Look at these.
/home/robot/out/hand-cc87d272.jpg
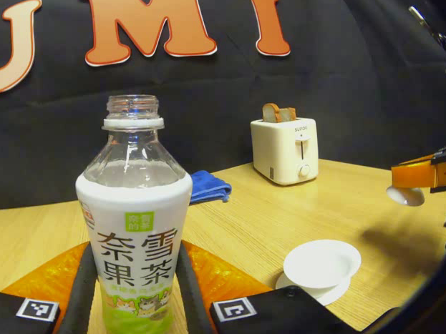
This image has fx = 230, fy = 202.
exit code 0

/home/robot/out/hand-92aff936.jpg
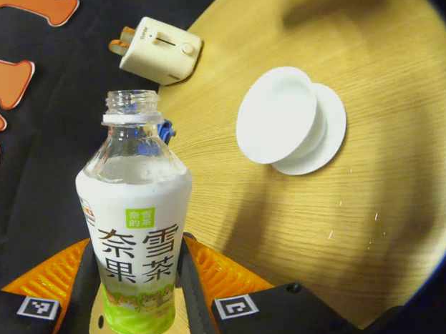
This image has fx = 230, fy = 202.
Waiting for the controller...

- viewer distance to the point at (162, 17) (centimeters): 56.1
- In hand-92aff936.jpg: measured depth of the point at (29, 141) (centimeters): 43.0
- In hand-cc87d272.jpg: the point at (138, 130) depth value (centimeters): 10.2
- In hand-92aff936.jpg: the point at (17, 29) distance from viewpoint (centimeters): 31.4
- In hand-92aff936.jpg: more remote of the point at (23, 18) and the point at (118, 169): point at (23, 18)
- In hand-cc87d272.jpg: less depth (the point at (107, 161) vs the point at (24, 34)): point at (107, 161)
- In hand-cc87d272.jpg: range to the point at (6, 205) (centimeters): 44.0
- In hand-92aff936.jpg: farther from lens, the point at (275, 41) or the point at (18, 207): point at (18, 207)
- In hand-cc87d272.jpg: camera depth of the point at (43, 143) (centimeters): 47.0
